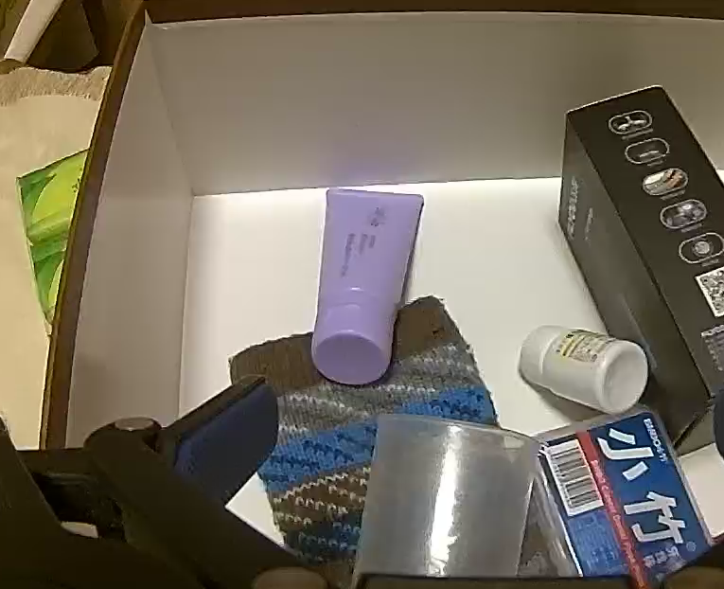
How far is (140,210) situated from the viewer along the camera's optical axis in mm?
241

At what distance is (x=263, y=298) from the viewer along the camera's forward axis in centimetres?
30.3

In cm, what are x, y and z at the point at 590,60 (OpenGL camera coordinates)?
(9.1, 9.5, -26.3)

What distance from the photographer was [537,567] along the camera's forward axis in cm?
22.6

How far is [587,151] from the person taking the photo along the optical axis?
24.3 cm

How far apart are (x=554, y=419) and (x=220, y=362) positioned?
137 mm

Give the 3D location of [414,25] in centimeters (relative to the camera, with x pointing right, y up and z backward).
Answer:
(1.8, 9.9, -24.7)

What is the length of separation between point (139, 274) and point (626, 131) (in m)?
0.18

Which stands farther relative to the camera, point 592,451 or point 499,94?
point 499,94

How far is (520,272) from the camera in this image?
0.31 m

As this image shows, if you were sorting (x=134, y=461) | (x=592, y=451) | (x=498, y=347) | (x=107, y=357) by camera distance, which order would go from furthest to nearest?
(x=498, y=347), (x=592, y=451), (x=107, y=357), (x=134, y=461)

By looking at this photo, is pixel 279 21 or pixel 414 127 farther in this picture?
pixel 414 127

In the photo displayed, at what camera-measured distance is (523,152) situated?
0.31m

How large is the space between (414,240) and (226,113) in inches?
3.91

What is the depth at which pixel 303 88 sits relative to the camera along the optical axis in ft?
0.89

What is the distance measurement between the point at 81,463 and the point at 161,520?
0.074 feet

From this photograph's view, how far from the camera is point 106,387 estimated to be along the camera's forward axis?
0.20 meters

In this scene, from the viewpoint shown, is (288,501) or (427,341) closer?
(288,501)

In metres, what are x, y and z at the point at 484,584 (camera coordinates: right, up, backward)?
(0.011, -0.028, -0.063)

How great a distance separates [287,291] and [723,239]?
0.585 feet

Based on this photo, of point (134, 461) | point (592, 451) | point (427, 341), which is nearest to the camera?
point (134, 461)

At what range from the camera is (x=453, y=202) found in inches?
12.84

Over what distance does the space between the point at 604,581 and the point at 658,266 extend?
0.18 metres
